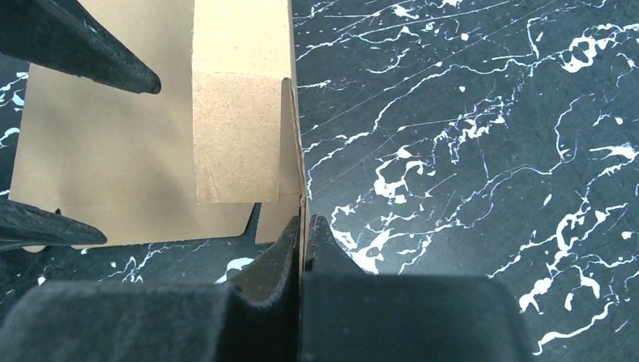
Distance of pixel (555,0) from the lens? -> 0.298 m
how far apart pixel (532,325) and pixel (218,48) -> 0.244 m
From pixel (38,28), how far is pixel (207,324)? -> 0.183 m
